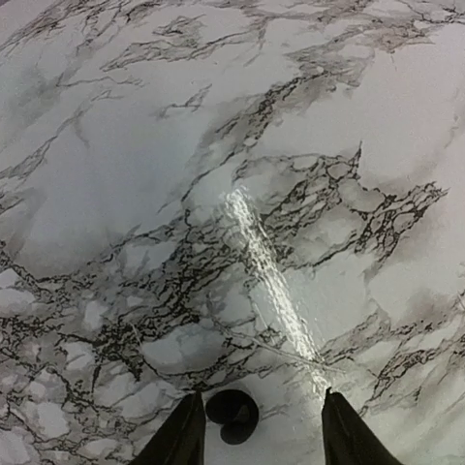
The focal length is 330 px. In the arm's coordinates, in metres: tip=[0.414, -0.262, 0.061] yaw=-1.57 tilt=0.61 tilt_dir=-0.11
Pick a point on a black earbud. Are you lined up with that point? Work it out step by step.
Black earbud: pixel (232, 409)
Where the gripper would land, going straight down: (255, 372)
Offset right in the image: about -0.011 m
Offset up in the image: about -0.016 m
Image right, in the arm's axes = (cos(yaw), sin(yaw)) = (cos(-1.57), sin(-1.57)) = (0.001, -1.000)
Image up, in the arm's axes = (-sin(yaw), cos(yaw)) = (1.000, 0.001)
Move = offset right * image right + offset up * image up = -0.011 * (0.001, -1.000) + (-0.016) * (1.000, 0.001) = (-0.016, 0.011) m
Goal = tip + move = (0.414, -0.262) + (-0.016, 0.011) = (0.398, -0.251) m
Distance to move = sqrt((-0.016)^2 + 0.011^2) = 0.019 m
Lined up (within 0.02 m)? 0.019 < 0.02, so yes
